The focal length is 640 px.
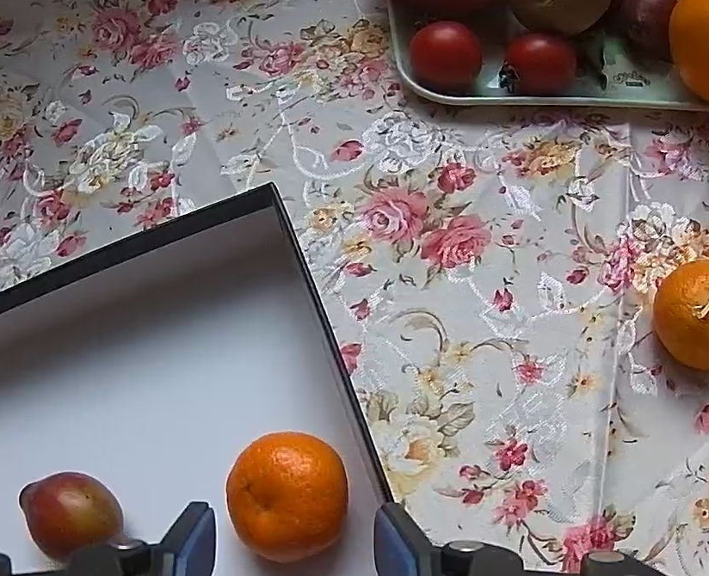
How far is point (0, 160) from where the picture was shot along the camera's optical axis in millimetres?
309

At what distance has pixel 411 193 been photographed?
27.3 cm

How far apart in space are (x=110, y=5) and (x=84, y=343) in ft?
0.653

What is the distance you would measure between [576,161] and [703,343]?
10.3cm

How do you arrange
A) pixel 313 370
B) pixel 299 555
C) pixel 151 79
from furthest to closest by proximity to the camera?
pixel 151 79, pixel 313 370, pixel 299 555

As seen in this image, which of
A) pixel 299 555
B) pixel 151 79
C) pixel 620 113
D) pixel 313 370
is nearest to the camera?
pixel 299 555

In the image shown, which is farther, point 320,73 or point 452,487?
point 320,73

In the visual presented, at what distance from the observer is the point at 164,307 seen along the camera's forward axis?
25.5 cm

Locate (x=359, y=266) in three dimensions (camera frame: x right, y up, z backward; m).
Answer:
(0.002, 0.009, -0.261)

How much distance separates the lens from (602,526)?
209 millimetres

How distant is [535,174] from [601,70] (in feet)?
0.253

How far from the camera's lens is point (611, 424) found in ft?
0.733

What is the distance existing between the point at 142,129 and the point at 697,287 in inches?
10.26

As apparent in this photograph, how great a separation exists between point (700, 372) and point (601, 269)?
0.194ft

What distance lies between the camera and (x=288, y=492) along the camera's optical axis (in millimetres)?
191

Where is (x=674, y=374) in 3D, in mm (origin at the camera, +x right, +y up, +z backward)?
(128, -31, -232)

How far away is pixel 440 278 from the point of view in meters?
0.256

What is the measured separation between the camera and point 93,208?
28.6 cm

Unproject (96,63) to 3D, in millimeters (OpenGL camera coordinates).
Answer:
(-139, 128, -321)

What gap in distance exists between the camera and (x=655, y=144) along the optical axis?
0.912 feet

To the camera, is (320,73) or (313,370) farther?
(320,73)

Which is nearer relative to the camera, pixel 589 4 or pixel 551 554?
pixel 551 554

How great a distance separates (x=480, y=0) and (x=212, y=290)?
0.614 feet
